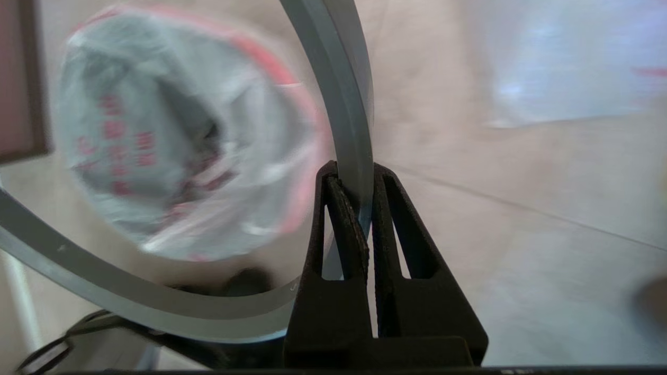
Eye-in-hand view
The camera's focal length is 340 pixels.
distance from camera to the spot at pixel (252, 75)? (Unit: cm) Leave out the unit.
28.4

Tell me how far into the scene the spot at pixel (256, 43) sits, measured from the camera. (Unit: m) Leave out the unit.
0.269

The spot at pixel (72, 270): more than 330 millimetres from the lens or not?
Nope.

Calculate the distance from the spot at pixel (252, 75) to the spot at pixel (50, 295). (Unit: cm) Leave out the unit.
98.1

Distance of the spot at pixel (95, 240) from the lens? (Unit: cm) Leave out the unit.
77.2

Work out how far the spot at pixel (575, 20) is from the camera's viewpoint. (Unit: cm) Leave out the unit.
37.4

